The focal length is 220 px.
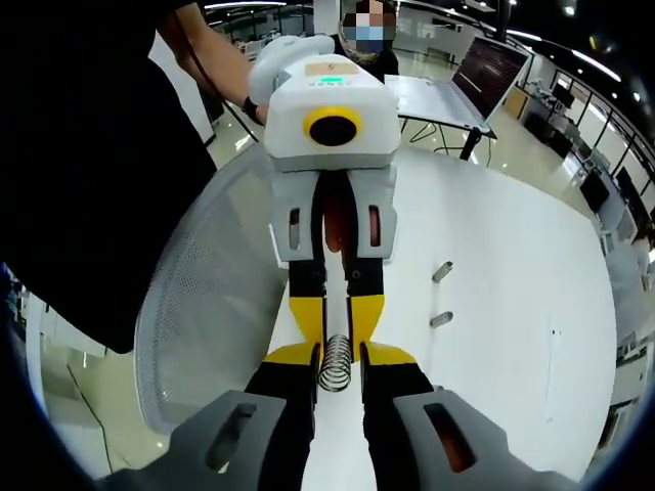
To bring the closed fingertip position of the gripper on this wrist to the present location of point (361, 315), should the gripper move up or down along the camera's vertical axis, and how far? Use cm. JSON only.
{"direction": "up", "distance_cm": 2.2}

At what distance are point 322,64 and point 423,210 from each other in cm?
39.4

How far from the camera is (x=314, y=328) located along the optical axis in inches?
4.96

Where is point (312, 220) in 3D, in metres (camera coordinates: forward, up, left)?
(0.136, 0.019, 0.015)

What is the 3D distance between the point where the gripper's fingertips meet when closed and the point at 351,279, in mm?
45

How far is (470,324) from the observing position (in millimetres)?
304

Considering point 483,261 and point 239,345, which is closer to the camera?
point 239,345

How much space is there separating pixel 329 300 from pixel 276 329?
0.10 meters

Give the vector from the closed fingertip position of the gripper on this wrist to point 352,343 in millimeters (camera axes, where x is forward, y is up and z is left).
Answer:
(1, 4, -6)

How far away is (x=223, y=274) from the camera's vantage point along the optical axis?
0.998 ft

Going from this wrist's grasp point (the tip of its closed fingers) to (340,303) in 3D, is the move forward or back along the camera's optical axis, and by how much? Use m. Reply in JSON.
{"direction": "forward", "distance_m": 0.206}

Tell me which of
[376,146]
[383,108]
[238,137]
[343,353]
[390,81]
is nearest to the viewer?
[383,108]

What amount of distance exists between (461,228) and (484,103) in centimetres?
33.0

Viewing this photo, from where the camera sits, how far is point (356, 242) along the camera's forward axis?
13.1cm

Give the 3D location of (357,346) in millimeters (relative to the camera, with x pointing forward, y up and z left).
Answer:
(126, -60, -14)

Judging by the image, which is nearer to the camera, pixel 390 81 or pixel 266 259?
pixel 266 259

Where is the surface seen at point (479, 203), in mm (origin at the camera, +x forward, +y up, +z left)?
(441, 116, -353)

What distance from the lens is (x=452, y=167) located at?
50.6 cm

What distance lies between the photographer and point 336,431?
23.2 cm

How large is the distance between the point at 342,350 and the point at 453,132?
8.886 ft

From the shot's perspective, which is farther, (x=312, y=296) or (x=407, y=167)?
(x=407, y=167)

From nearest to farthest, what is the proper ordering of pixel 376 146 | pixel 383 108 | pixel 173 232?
pixel 383 108 < pixel 376 146 < pixel 173 232

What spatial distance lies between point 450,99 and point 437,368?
659mm

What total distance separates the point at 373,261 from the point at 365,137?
7.1cm

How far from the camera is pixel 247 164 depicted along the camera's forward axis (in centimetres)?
29.5

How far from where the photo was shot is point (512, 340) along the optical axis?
280 mm

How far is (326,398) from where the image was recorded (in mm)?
259
